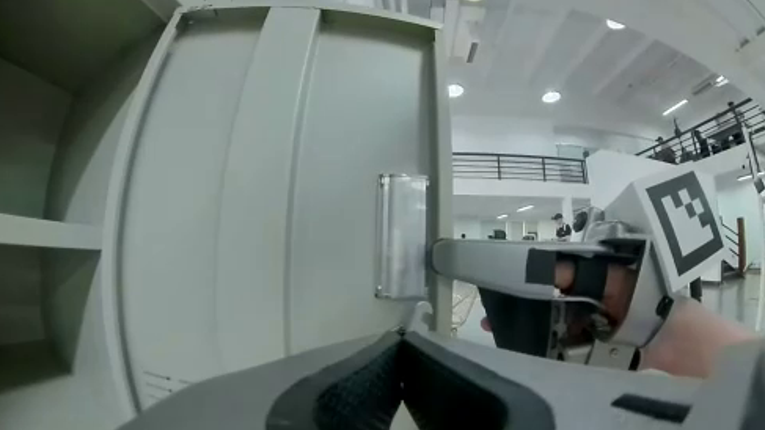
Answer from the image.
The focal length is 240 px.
Looking at this picture, how long is the latch plate?
0.097 m
Width of the latch plate please.
0.038 m
Tell me how far into the scene the latch plate sits, measured from the camera.
0.178 m
